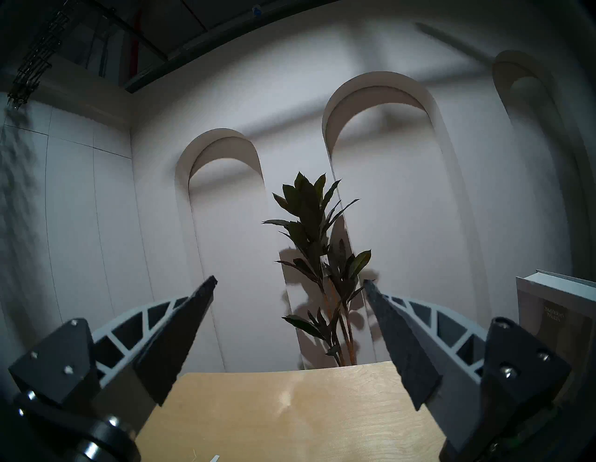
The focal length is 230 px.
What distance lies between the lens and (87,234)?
140.0 centimetres

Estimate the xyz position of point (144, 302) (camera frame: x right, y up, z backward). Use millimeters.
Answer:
(-1229, -610, -1754)

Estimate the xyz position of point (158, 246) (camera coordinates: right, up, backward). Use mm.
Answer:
(-1138, -148, -1854)

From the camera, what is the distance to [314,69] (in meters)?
1.56

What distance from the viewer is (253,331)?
1817mm

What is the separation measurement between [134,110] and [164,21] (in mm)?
2109

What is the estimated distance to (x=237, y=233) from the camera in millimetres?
1880

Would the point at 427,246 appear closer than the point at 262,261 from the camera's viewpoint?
Yes

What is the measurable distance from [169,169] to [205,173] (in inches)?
11.70

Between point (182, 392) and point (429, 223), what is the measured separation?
1.67 meters

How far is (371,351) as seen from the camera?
4.650 feet

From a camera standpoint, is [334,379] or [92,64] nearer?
[334,379]

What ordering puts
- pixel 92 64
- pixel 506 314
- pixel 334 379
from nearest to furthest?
pixel 334 379
pixel 506 314
pixel 92 64

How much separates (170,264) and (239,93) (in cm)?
150.5

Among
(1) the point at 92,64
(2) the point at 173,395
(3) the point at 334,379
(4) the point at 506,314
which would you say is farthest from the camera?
(1) the point at 92,64

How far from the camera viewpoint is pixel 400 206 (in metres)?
1.57

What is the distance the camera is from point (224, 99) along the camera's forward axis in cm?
174.5

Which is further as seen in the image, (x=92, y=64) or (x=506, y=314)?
(x=92, y=64)

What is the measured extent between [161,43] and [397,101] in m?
3.85

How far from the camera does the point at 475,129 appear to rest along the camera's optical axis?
4.164 ft

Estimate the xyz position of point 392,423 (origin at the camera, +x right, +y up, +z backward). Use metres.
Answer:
(0.197, -0.378, -0.373)

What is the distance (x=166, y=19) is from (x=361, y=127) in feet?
11.66

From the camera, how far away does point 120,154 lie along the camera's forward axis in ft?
5.92
